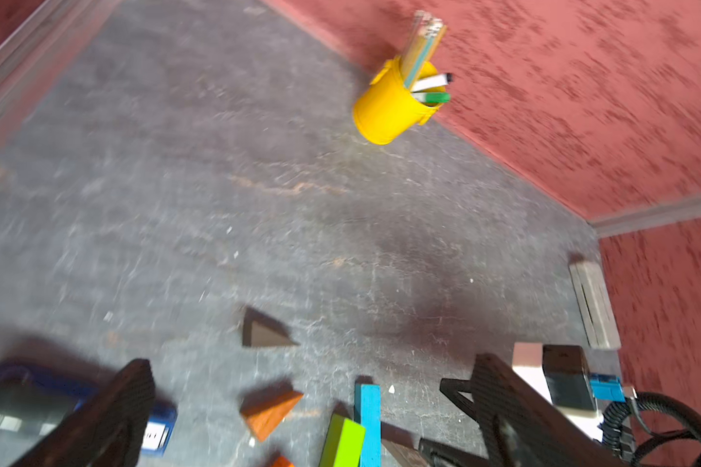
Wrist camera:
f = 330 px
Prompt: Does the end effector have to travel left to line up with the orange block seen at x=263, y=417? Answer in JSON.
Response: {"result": true}

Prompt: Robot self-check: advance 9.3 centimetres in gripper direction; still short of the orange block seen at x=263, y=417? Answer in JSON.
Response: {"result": true}

